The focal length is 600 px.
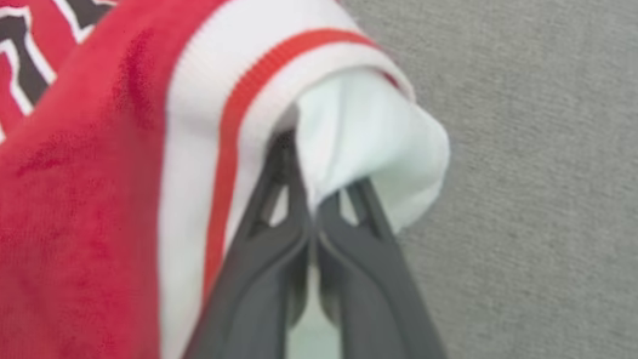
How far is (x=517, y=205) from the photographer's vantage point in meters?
0.239

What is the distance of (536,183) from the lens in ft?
0.800

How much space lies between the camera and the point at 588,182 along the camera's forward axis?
9.80 inches

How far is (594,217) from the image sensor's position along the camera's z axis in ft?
0.801

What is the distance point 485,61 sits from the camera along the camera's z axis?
10.25 inches

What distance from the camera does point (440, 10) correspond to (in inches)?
10.50

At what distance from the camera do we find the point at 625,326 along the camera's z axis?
23.2 cm

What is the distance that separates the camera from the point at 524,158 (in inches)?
9.71
